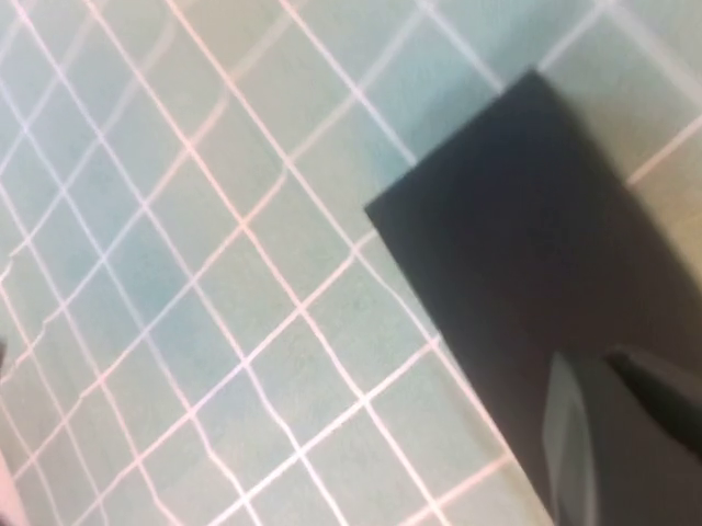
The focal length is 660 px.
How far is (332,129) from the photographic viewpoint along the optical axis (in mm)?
283

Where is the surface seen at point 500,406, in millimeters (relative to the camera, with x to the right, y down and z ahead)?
(51, 43, 224)

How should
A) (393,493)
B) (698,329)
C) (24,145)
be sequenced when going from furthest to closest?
(24,145) > (393,493) > (698,329)

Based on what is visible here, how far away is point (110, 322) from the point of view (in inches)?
13.69

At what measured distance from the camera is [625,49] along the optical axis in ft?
0.738

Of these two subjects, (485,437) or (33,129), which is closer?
(485,437)

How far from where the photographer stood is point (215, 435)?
31.6cm

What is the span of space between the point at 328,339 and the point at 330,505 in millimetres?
72

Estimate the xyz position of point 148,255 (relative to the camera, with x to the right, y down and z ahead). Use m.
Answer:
(-0.100, -0.011, 0.333)

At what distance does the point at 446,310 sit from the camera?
0.760 ft

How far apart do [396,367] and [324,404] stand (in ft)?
0.128

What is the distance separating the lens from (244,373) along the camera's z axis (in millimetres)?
309

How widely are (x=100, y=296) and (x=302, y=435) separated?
0.137 metres

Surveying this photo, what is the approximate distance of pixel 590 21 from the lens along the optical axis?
0.230m

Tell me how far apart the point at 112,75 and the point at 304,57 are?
0.113 metres

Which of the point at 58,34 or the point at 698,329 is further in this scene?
the point at 58,34

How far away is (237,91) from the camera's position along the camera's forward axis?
30.9 centimetres

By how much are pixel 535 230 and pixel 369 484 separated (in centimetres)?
13.3

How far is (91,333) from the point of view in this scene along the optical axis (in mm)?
354

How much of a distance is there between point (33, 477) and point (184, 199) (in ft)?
0.616

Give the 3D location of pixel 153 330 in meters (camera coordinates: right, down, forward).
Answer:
(-0.098, 0.027, 0.333)

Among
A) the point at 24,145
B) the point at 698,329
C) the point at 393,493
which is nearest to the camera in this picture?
the point at 698,329
